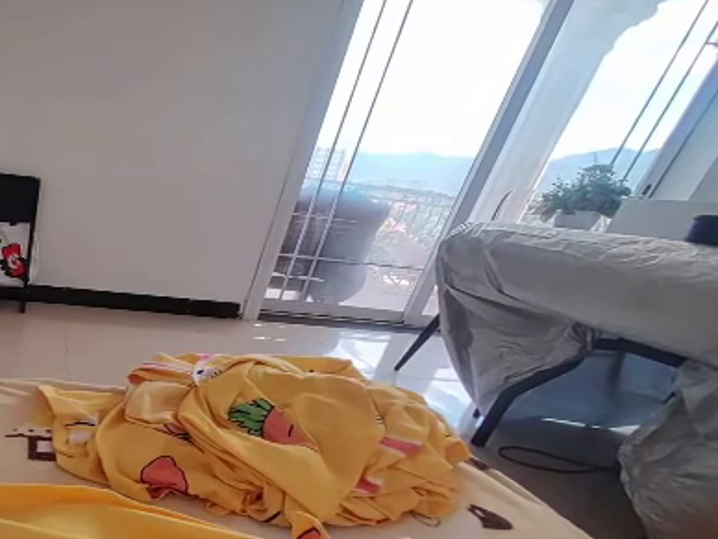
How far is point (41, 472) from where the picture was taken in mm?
519

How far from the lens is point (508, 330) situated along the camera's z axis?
1894 millimetres

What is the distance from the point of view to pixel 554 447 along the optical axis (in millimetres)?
2128

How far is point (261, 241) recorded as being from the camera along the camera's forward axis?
2.707 m

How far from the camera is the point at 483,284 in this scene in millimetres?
1674

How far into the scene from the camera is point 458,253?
1.705 meters

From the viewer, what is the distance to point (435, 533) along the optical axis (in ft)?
2.041

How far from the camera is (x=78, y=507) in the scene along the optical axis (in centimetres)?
29.5

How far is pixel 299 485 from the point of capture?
1.850ft

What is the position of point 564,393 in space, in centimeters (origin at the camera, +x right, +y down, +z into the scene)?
(65.6, 57.4, 231.1)

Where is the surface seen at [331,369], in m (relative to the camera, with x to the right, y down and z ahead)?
(-0.036, 0.197, 0.916)
